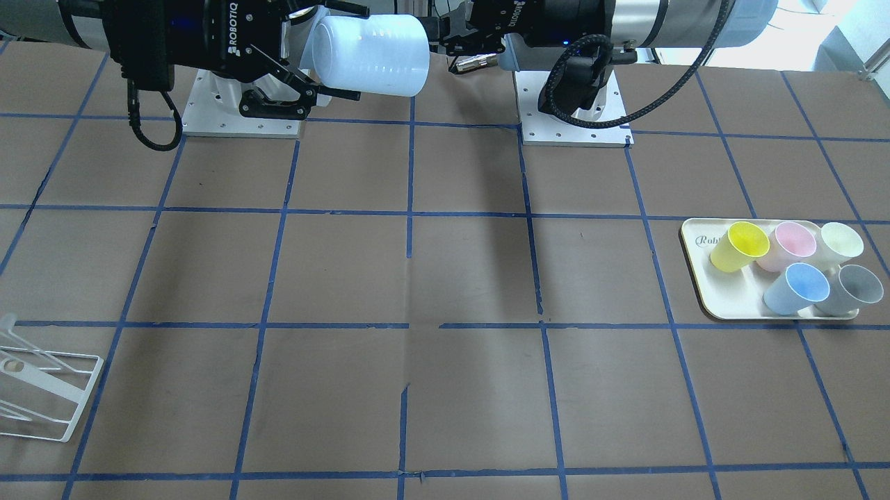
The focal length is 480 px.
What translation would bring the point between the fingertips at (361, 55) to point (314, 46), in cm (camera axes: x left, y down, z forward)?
4.1, -0.6, -0.7
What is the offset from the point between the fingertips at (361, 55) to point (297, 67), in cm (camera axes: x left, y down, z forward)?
5.7, 1.1, -0.1
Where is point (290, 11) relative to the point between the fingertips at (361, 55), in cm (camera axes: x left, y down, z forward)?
5.2, -2.1, -3.8
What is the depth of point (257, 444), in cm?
74.2
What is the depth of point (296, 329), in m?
0.84
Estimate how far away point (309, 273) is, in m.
0.89
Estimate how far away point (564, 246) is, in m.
0.95
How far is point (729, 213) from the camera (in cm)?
99.8
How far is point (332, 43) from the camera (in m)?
0.40
